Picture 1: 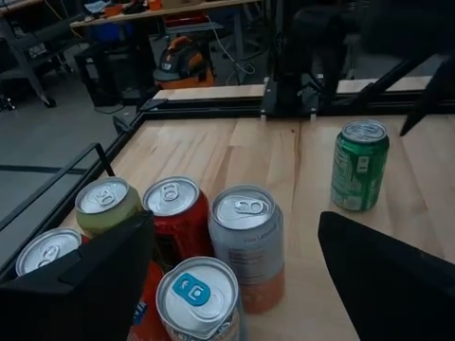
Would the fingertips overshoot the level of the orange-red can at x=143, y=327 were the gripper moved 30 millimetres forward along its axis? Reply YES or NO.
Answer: NO.
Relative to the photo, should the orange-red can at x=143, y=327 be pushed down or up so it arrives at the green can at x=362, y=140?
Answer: up
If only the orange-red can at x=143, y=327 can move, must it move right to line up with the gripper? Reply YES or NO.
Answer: YES.
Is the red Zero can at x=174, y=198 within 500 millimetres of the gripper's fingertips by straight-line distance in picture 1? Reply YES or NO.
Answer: YES.
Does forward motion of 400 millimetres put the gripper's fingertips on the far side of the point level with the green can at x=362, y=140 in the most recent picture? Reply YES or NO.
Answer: YES.
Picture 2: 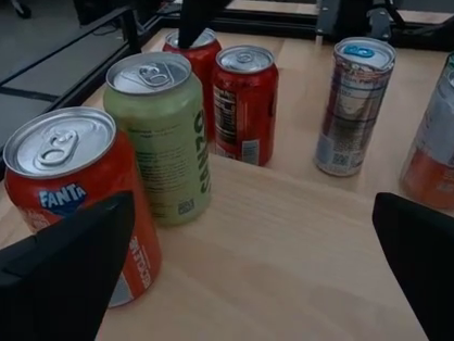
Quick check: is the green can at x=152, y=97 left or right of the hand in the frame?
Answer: left
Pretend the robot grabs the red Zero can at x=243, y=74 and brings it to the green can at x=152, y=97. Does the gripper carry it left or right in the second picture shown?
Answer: left
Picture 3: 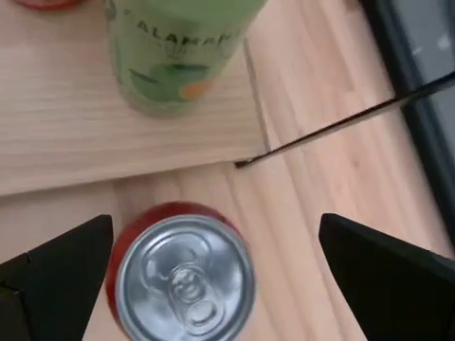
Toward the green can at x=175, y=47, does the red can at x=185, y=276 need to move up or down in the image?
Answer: up
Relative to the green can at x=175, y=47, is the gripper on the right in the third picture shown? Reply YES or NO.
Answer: YES.
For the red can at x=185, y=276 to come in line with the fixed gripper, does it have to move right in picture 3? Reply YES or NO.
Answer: YES.
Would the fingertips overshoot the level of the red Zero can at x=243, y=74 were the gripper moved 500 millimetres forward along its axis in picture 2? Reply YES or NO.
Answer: YES.
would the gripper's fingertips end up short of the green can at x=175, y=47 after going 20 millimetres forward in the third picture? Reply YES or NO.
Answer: YES.
